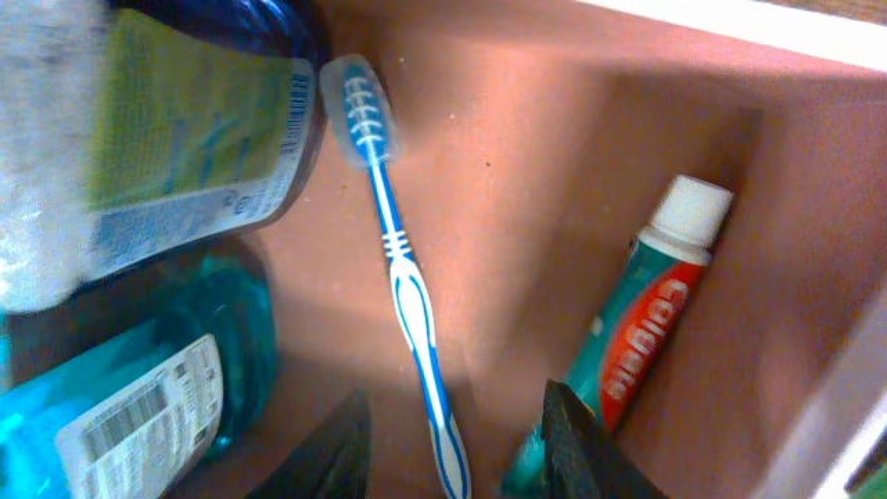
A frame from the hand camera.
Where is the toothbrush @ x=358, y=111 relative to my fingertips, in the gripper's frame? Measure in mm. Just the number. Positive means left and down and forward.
(27, -51, 78)
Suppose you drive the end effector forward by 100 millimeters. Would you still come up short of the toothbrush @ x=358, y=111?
no
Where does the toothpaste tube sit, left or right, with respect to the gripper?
right
